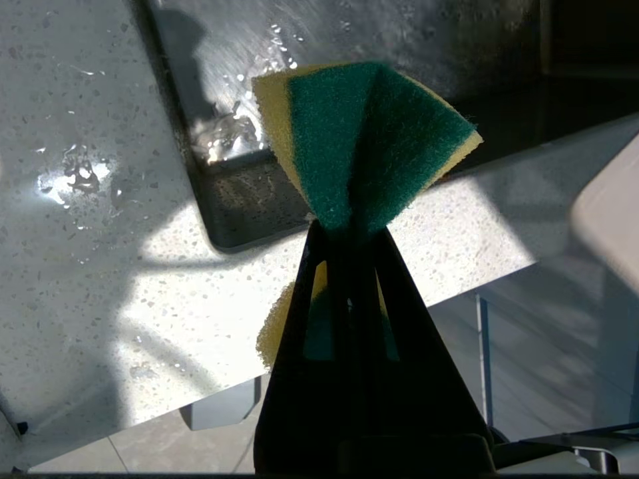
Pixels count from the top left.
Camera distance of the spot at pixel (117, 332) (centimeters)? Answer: Its depth is about 28 centimeters.
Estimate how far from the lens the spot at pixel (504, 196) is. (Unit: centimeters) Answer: 35 centimeters from the camera.
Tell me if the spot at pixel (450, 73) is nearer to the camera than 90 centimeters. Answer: Yes.
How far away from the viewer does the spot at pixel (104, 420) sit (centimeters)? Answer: Approximately 29 centimeters.
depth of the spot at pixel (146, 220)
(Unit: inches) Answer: The depth is 10 inches.
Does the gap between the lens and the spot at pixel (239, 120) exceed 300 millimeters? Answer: Yes.
